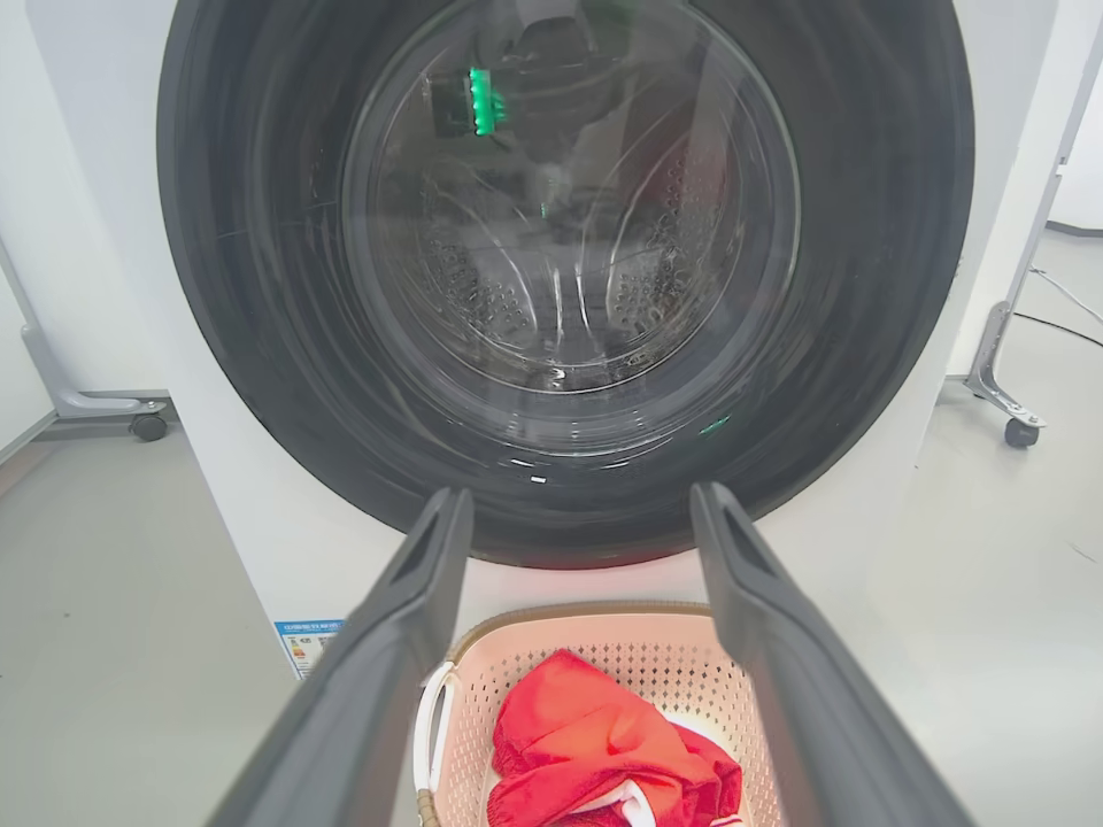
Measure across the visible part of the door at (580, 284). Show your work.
Real size ≈ 45.8 cm
Opposite edges: (182, 284), (950, 284)
Size in the image = 950 − 182 = 768 px
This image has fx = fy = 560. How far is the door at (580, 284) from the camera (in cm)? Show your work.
Depth = focal length × real size / size in the image = 560 × 45.8 / 768 = 33.4 cm
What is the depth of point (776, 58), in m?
0.30
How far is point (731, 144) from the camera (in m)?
0.35
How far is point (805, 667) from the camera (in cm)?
6.1
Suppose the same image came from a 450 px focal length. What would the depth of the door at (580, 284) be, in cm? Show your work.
Depth = focal length × real size / size in the image = 450 × 45.8 / 768 = 26.8 cm
